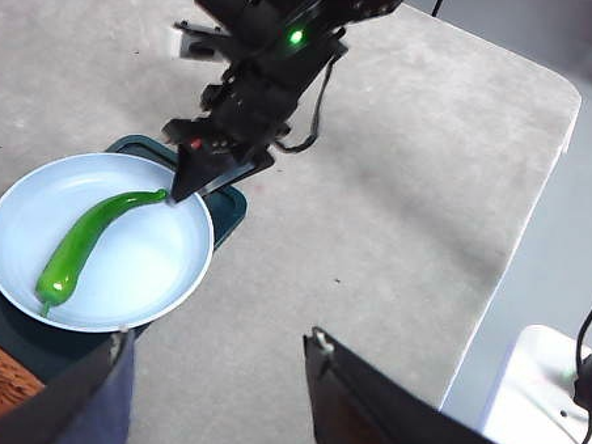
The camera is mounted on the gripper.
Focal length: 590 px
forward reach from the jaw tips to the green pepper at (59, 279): 13.5 in
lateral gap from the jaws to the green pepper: Left by 5.4 in
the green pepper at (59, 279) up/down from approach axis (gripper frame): Down by 5.7 in
